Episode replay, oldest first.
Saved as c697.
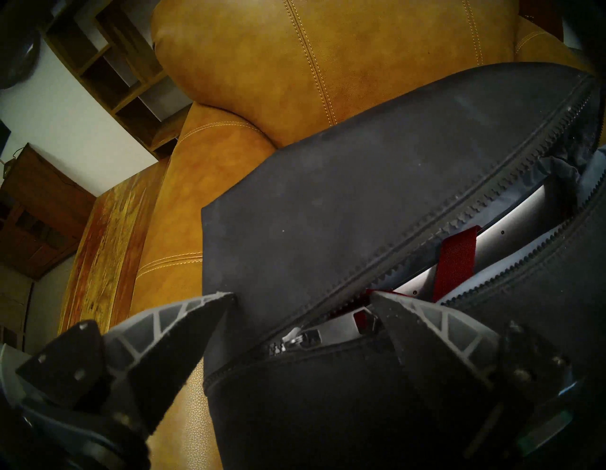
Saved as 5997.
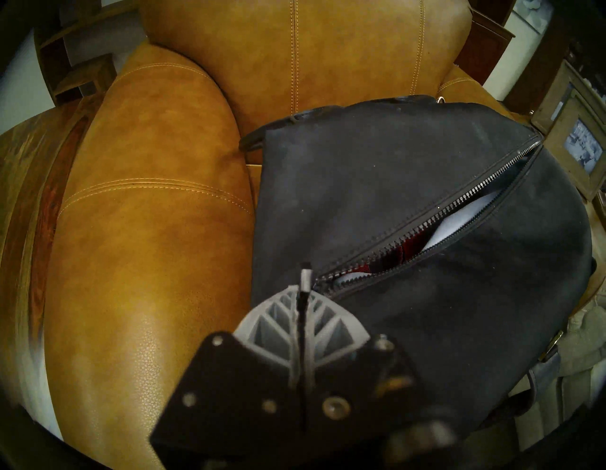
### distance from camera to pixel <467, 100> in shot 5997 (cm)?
50.8

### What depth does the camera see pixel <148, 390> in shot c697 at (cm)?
5.9

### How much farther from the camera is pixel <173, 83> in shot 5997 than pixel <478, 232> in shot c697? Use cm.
15.0

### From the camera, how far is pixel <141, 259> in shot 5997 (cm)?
18.9

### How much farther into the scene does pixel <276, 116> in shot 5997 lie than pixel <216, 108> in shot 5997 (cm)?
8.4

